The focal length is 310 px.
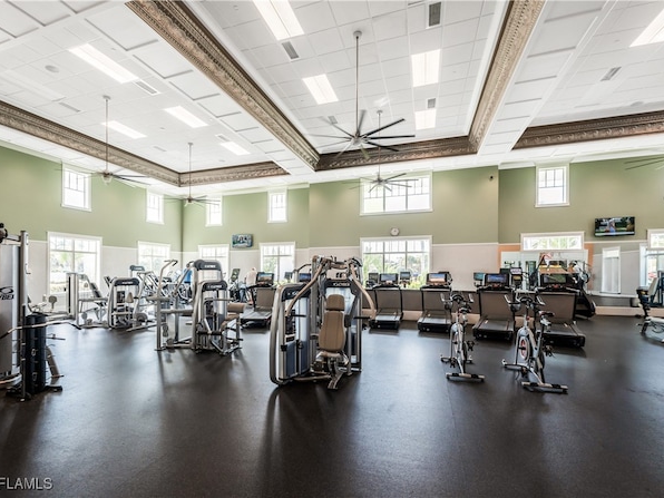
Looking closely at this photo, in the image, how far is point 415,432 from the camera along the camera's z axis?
305 centimetres

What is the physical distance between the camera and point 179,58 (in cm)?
536

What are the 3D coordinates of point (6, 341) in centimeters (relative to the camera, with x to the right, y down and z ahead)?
(-428, 121, 403)

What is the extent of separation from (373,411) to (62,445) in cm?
299

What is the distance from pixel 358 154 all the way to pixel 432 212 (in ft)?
11.3

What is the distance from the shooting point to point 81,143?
9312 millimetres

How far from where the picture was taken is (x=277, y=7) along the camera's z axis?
475 centimetres

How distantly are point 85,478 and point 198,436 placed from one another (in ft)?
2.81

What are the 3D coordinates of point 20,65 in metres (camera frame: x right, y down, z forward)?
(-6.10, -3.60, 6.01)

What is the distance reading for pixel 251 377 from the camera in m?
4.57

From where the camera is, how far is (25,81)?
21.5ft

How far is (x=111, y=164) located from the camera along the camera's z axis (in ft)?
34.6

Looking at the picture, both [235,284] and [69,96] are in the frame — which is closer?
[69,96]

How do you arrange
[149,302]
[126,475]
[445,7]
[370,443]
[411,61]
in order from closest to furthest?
1. [126,475]
2. [370,443]
3. [445,7]
4. [411,61]
5. [149,302]

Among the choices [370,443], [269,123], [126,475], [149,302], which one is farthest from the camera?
[149,302]

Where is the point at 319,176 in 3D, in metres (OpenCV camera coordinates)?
(-0.51, -2.84, 12.16)

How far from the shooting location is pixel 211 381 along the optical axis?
14.3 ft

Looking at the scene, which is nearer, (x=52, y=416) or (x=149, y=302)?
(x=52, y=416)

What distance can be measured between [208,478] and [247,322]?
6.35m

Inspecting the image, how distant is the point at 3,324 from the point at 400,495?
16.9 feet

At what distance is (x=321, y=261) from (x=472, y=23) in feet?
15.2

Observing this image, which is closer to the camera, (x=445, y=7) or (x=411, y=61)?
(x=445, y=7)

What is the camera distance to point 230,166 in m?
12.7
